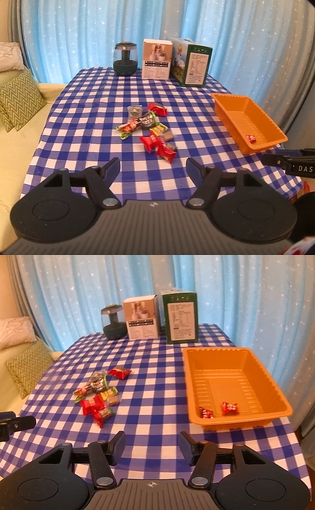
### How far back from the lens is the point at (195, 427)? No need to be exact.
About 318 millimetres

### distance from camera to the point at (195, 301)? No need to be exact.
About 523 millimetres

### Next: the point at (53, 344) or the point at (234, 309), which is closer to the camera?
The point at (234, 309)

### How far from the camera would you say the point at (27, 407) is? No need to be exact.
About 423 millimetres

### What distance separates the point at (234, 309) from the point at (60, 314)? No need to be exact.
About 1310 millimetres

